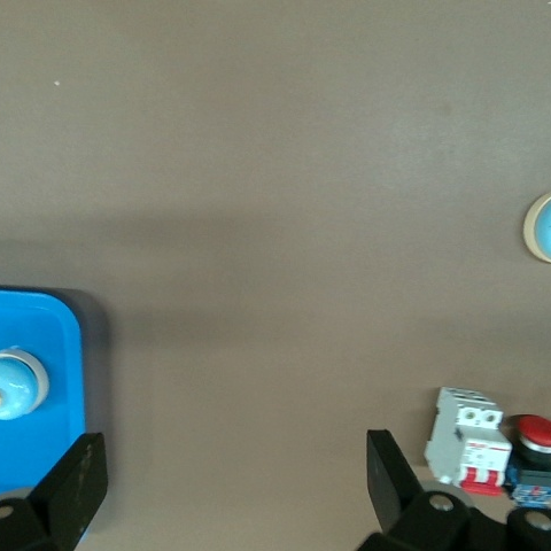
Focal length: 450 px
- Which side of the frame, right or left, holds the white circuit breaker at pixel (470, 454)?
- right
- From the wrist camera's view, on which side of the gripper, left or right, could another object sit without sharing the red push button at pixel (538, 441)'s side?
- left
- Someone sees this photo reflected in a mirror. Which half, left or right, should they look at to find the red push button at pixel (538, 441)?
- left
